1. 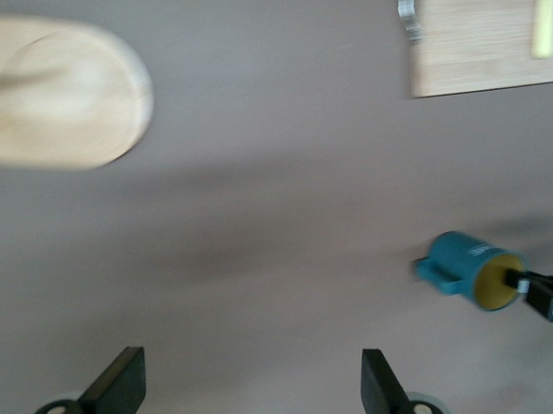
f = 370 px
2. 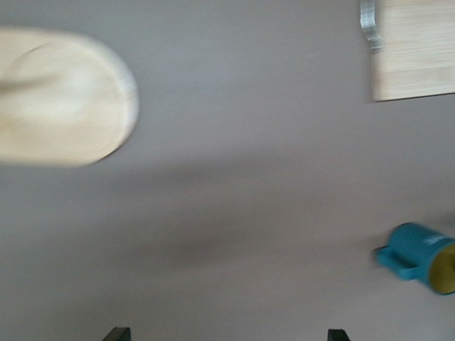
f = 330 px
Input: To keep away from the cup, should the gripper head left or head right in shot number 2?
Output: Left.
